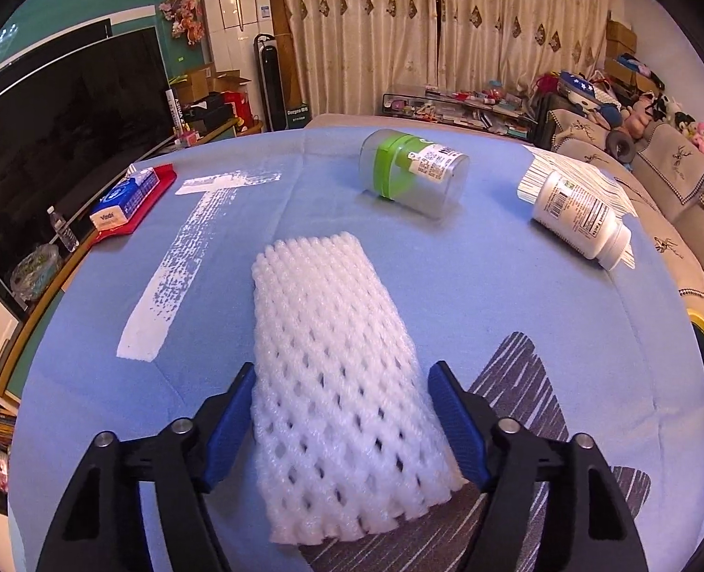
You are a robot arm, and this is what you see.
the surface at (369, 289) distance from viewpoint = 0.14 m
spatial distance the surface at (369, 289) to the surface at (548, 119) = 2.29 m
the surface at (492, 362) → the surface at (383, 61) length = 2.66 m
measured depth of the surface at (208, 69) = 1.35 m
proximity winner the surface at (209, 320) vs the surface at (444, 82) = the surface at (209, 320)
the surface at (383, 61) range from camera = 1.91 m
